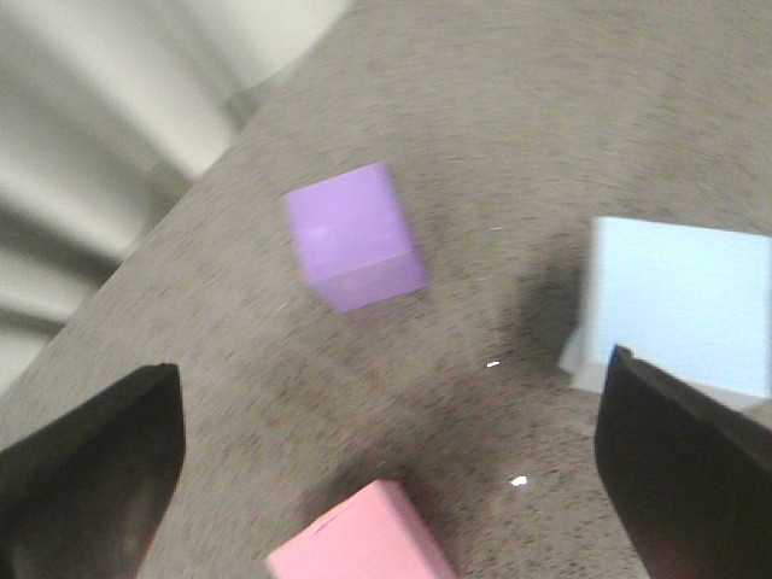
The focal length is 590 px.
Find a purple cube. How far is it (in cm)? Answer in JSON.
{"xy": [357, 253], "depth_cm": 31.3}
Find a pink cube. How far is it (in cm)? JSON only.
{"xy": [374, 536], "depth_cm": 26.2}
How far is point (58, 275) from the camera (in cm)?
40.2
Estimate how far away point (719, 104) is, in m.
0.364
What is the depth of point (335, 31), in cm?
44.9
